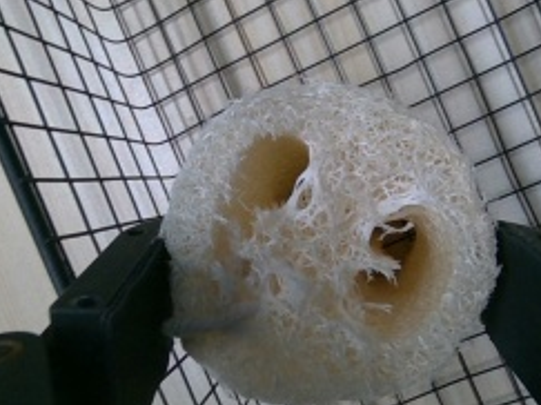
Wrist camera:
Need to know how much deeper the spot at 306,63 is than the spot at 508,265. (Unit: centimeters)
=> around 8.3 cm
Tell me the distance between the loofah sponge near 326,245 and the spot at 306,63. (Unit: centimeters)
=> around 10.7 cm
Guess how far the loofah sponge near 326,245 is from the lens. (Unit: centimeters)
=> around 7.2 cm
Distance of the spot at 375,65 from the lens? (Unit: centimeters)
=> around 16.0 cm
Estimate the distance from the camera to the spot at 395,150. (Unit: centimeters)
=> around 7.4 cm
